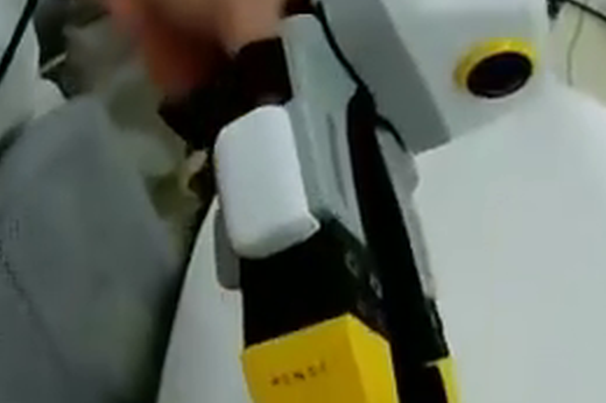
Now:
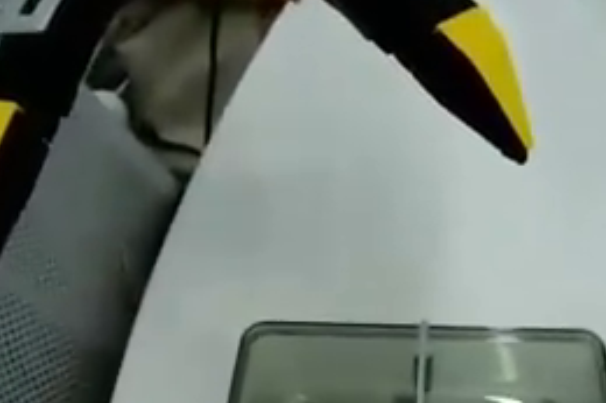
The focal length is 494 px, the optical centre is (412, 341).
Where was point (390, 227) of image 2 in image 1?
hidden
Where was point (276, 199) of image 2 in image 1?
hidden
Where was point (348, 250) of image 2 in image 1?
hidden
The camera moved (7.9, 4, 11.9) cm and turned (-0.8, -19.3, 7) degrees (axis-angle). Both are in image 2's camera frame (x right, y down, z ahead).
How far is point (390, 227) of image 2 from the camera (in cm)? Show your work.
Match in image 1: hidden, so can't triangulate
Depth by eye: about 23.0 cm
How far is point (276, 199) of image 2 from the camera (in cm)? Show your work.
Match in image 1: hidden, so can't triangulate
Depth by eye: about 24.2 cm
